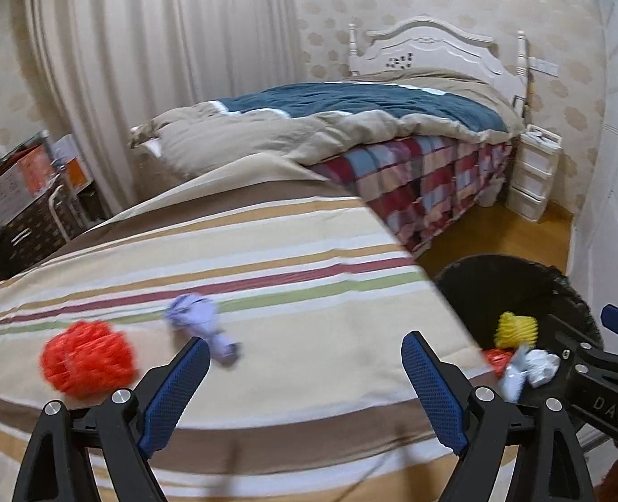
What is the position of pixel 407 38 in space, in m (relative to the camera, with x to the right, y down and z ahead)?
(0.802, -1.722, 1.633)

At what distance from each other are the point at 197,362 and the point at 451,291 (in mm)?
319

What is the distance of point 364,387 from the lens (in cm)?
14.4

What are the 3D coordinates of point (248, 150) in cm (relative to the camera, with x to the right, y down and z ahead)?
(-9.6, -16.3, 41.9)

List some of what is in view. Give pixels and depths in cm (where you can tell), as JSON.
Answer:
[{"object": "striped bench", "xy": [301, 413], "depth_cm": 13.6}, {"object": "orange net ball", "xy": [87, 361]}, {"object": "black bin", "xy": [526, 287], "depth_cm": 31.5}, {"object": "crumpled purple wrapper", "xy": [202, 323], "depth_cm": 17.0}]

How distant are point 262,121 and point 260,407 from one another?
493mm

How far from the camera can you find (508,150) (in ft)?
4.166

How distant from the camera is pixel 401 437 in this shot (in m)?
0.116

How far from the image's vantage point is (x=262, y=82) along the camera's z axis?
197.0 centimetres

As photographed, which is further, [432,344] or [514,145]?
[514,145]

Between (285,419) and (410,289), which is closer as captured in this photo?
(285,419)

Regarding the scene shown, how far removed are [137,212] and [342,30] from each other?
104.62 inches

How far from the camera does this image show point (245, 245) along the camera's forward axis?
267mm

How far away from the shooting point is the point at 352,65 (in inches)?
85.58

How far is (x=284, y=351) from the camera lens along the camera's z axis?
17.1 cm

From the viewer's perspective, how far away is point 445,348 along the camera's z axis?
0.157 m

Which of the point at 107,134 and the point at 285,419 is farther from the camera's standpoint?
the point at 107,134

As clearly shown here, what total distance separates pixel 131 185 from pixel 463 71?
2513 millimetres
